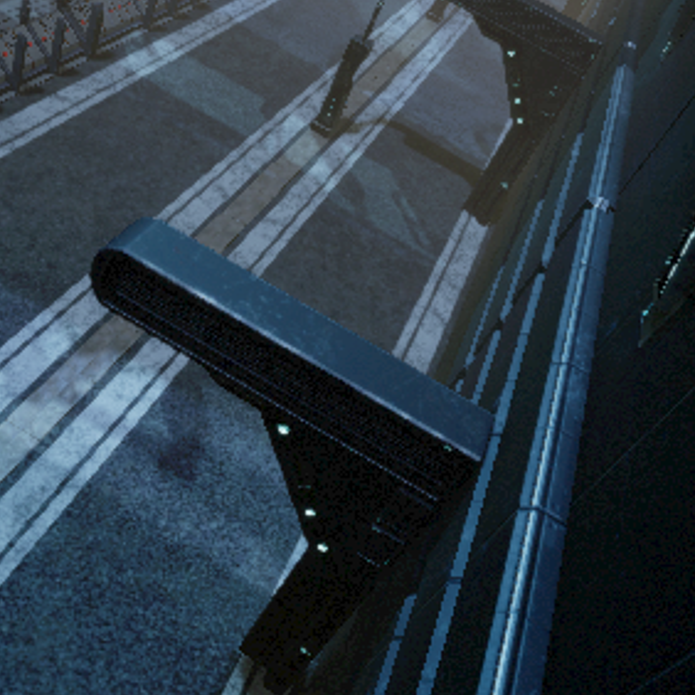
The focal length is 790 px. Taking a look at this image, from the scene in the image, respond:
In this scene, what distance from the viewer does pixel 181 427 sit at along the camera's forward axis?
38.1ft

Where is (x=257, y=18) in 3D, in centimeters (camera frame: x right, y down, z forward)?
(-257, -942, 2160)

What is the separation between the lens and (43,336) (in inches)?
461

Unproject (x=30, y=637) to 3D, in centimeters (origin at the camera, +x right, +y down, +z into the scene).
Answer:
(-352, 316, 905)

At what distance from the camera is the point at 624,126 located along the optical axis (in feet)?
32.4

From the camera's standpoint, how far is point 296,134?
1829cm

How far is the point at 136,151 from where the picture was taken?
609 inches

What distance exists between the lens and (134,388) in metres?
11.7

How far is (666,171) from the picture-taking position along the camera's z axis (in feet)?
22.1

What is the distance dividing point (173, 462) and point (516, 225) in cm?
666

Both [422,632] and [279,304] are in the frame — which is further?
[279,304]

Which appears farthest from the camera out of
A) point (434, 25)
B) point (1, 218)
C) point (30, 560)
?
point (434, 25)

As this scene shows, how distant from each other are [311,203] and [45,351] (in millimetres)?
6987

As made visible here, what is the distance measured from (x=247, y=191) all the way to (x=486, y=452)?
10.8 metres

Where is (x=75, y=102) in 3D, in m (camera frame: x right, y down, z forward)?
(-5.62, -5.10, 15.76)

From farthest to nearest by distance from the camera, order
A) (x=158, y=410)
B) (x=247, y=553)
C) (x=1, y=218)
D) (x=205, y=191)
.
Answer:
(x=205, y=191) > (x=1, y=218) > (x=158, y=410) > (x=247, y=553)

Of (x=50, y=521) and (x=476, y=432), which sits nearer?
(x=476, y=432)

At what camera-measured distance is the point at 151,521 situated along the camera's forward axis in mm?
10499

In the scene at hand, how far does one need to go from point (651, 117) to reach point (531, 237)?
2814mm

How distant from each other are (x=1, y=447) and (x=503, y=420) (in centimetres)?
681

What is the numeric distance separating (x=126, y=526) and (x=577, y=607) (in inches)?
295

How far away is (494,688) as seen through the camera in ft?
13.3

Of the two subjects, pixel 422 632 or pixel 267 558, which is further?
pixel 267 558
